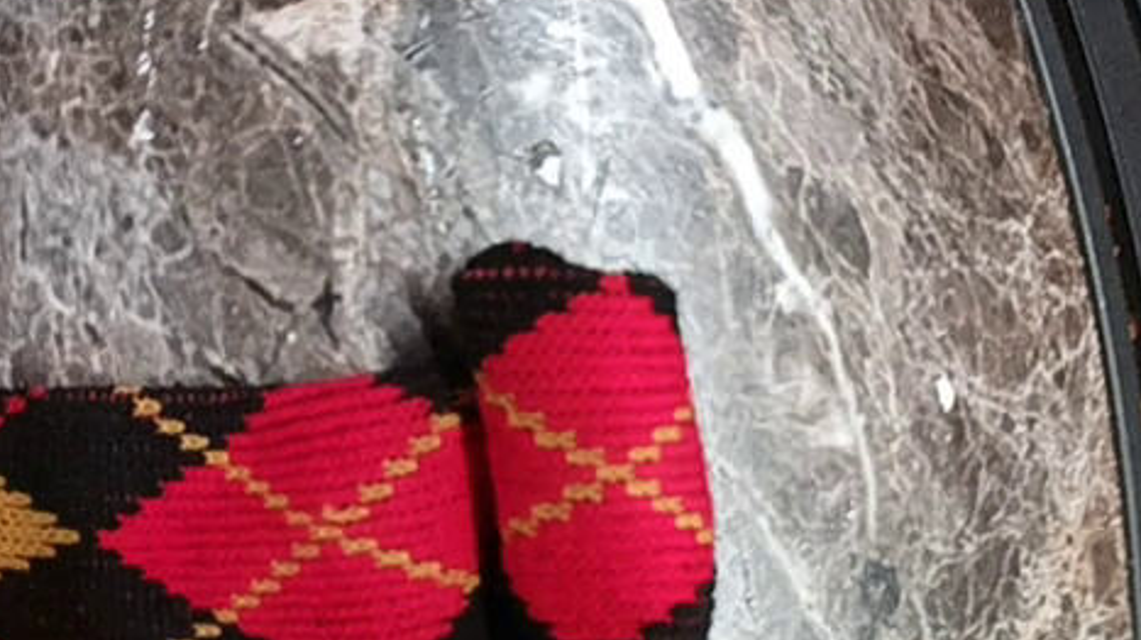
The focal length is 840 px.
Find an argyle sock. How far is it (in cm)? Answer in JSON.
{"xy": [577, 355], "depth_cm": 8.0}
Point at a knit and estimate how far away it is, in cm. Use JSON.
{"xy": [172, 624], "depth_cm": 7.7}
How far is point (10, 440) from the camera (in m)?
0.076
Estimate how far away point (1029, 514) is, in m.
0.129
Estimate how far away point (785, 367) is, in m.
0.117
